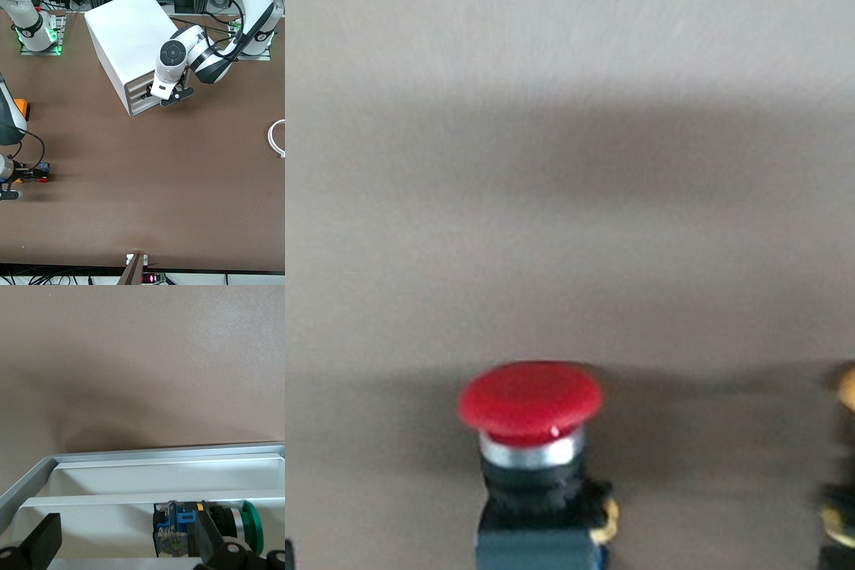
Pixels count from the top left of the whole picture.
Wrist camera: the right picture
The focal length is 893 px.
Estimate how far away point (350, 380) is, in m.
0.268
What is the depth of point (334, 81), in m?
0.251
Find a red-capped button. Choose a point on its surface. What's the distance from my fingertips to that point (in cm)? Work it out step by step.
Where the fingertips would meet: pixel (565, 568), depth ≈ 16.4 cm
Red-capped button: pixel (529, 401), depth ≈ 24.4 cm
Ahead = object depth - fingertip depth = 24.4 - 16.4 = 8.0 cm
Right of the fingertips ≈ -1.5 cm
Down from the fingertips ≈ -1.7 cm
Straight-line distance = sqrt(ahead^2 + right^2 + down^2) = sqrt(8.0^2 + (-1.5)^2 + (-1.7)^2) = 8.3 cm
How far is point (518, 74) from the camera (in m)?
0.249
